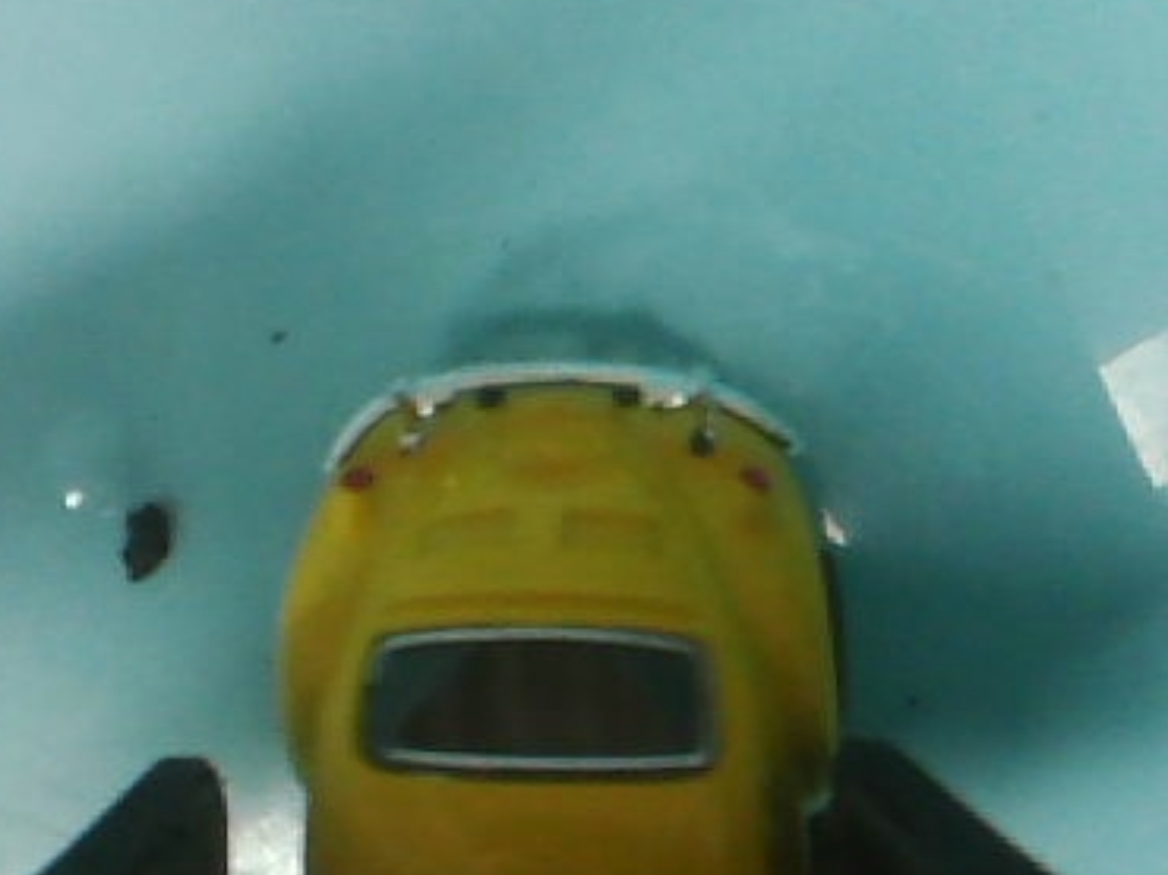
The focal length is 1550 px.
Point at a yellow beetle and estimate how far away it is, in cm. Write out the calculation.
Location: (557, 652)
Endpoints: (307, 841), (803, 841)
Size in the image = 803 - 307 = 496 px
Physical size: about 3.6 cm
Depth = focal length * physical size / size in the image = 1550 * 3.6 / 496 = 11.2 cm
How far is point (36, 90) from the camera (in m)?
0.133
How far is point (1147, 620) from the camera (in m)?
0.142
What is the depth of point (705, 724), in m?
0.107
